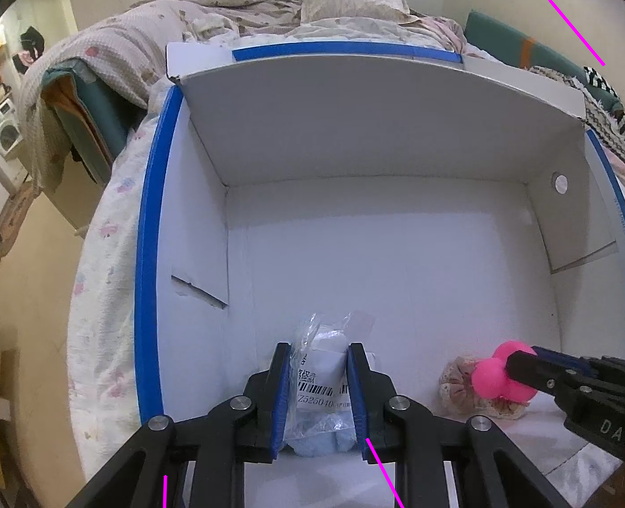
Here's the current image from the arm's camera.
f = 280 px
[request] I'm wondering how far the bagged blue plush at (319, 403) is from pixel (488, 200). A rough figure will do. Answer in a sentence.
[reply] Pixel (488, 200) and the bagged blue plush at (319, 403) sit about 25cm from each other.
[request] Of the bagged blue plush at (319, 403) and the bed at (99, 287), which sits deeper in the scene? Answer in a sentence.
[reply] Depth comparison of the bagged blue plush at (319, 403) and the bed at (99, 287): the farther is the bed.
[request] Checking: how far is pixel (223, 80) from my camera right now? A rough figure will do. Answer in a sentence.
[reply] Pixel (223, 80) sits 13cm from the camera.
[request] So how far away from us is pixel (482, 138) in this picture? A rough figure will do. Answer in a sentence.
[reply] Looking through the camera, pixel (482, 138) is about 18cm away.
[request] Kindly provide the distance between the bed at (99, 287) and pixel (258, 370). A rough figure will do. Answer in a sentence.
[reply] Going straight from the bed at (99, 287) to pixel (258, 370) covers 19cm.
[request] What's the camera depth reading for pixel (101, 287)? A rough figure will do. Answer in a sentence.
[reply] Measured from the camera, pixel (101, 287) is 21cm away.
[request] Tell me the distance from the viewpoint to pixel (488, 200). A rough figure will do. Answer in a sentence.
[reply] Pixel (488, 200) has a depth from the camera of 24cm.
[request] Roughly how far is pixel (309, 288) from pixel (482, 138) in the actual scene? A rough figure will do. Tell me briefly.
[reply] Straight-line distance, pixel (309, 288) to pixel (482, 138): 19cm.
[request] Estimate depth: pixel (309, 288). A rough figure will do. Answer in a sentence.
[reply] From where the picture was taken, pixel (309, 288) is about 21cm away.
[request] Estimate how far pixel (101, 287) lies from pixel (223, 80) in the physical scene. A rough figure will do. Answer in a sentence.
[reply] The real-world distance between pixel (223, 80) and pixel (101, 287) is approximately 22cm.
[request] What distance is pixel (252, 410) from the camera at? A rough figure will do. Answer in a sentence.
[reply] Pixel (252, 410) appears at a camera distance of 7cm.
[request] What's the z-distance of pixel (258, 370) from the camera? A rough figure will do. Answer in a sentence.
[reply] Pixel (258, 370) sits 19cm from the camera.
